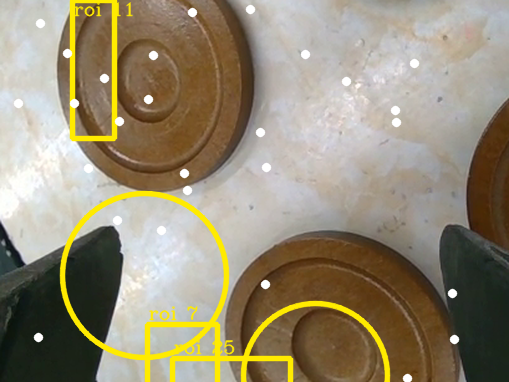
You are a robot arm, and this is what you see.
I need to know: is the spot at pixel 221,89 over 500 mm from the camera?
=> No
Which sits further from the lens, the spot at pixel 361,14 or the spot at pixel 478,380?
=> spot at pixel 361,14
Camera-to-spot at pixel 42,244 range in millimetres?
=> 334
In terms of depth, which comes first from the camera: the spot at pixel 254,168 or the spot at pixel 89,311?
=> spot at pixel 89,311
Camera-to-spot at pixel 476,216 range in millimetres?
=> 204
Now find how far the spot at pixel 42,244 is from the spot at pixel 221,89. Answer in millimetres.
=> 162
